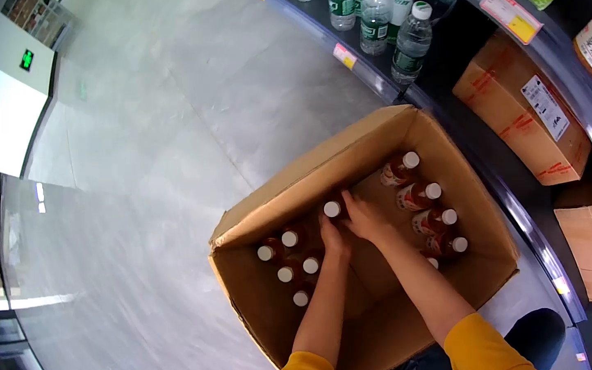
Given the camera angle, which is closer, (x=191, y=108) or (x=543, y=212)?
(x=543, y=212)

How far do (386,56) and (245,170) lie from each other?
0.47 meters

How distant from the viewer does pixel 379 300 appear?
22.38 inches

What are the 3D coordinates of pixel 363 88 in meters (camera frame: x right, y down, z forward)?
(0.181, -0.268, 0.646)

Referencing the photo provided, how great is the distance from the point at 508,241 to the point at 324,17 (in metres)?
0.71

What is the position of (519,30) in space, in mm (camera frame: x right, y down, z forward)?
(236, -169, 152)

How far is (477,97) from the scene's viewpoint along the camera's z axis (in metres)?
0.41

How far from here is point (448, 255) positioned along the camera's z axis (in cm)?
44.7

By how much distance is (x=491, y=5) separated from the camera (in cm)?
16.2

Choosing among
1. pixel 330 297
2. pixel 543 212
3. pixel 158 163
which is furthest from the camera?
pixel 158 163

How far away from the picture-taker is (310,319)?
347 millimetres

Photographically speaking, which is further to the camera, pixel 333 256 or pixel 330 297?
pixel 333 256

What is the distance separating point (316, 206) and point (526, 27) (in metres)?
0.48

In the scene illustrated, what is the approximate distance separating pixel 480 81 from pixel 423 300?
0.41m

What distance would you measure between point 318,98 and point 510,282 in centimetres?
75.0

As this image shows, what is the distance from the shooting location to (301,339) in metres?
0.32

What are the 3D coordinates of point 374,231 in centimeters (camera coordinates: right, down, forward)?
(13.3, 8.2, 41.6)

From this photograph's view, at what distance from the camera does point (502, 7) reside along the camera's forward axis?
15.4 cm

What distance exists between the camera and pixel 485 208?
310 mm

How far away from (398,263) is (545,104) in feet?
1.43

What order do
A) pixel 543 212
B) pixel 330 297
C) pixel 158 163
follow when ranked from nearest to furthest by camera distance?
pixel 330 297
pixel 543 212
pixel 158 163

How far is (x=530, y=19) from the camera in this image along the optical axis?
0.453 ft
